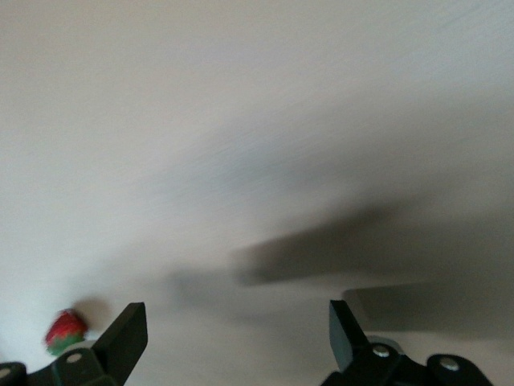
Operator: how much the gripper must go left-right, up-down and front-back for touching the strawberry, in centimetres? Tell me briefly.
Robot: The strawberry is 15.5 cm to the left, 7.1 cm down and 9.9 cm forward.
